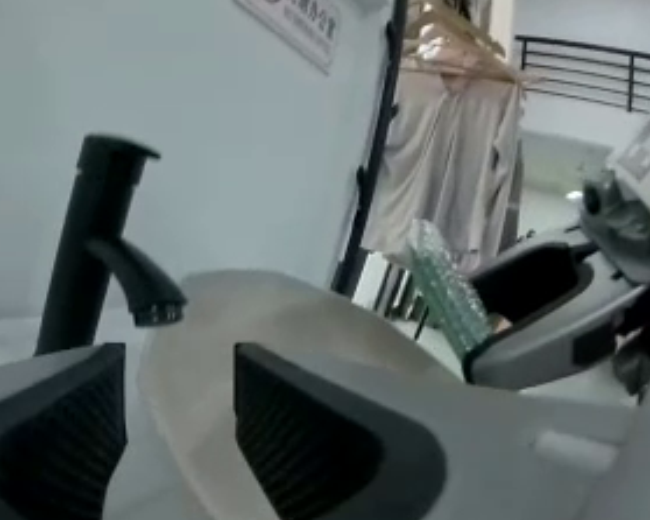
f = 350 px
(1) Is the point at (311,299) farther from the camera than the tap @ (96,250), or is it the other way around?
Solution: point at (311,299)
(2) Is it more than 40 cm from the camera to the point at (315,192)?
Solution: yes
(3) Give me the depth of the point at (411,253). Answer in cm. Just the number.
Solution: 20.0
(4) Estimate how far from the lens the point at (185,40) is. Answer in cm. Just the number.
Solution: 29.7
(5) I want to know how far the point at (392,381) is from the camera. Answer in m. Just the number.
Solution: 0.095
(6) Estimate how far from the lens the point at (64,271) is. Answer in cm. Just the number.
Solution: 18.0
